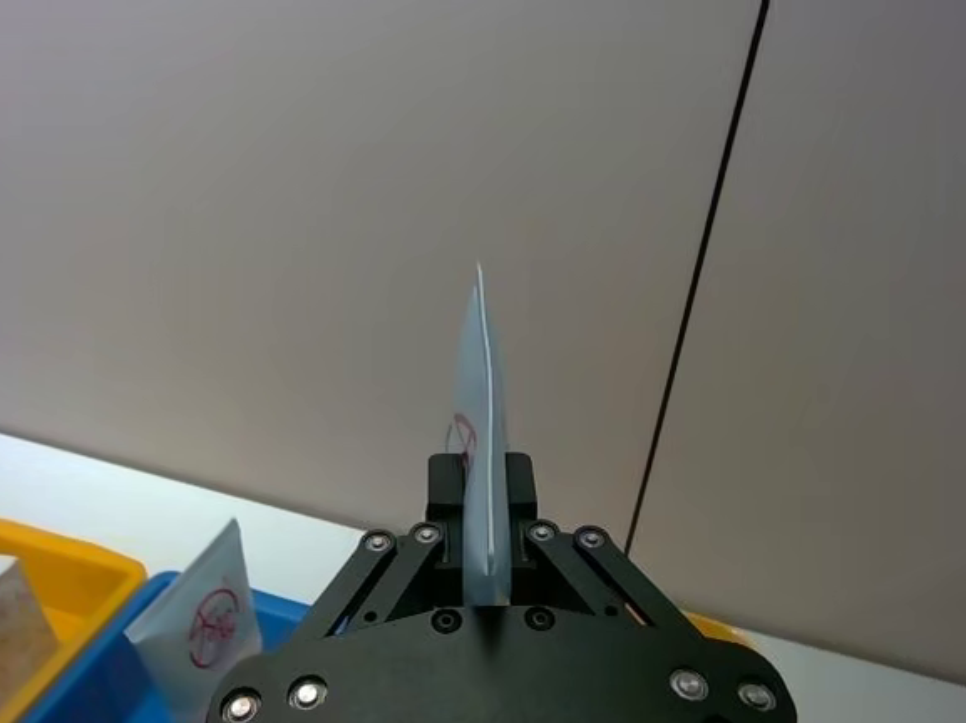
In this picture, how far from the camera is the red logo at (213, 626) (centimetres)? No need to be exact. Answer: 31
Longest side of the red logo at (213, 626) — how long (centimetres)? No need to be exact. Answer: 4
